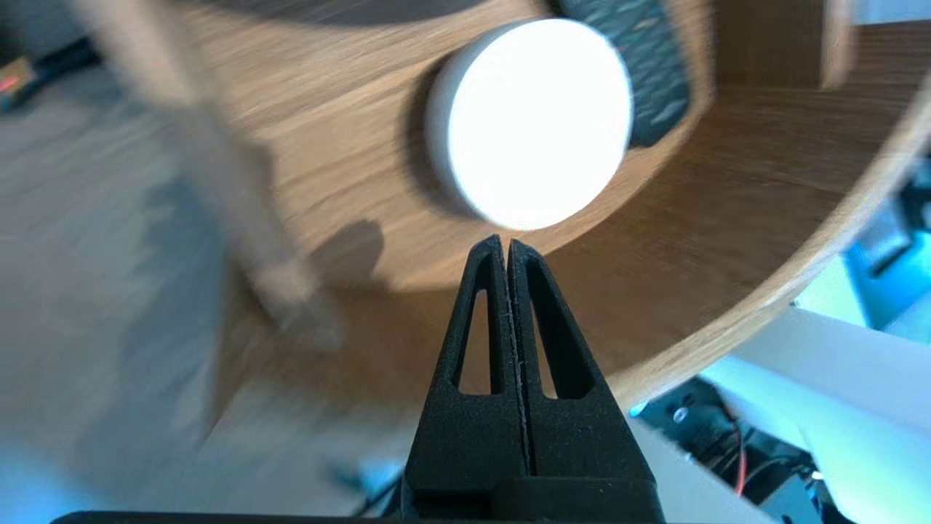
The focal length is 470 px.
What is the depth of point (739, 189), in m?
0.21
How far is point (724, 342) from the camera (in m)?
0.17
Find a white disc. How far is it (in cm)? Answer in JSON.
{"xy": [532, 104], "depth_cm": 17.2}
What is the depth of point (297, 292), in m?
0.15
